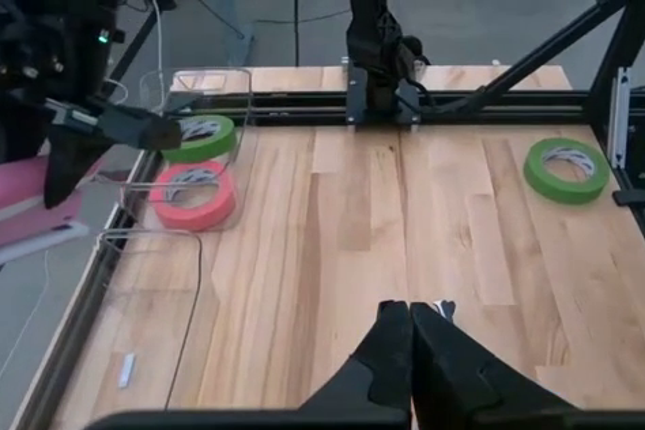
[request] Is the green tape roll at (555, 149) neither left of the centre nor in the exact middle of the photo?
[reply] yes
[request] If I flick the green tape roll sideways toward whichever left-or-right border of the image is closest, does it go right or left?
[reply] right
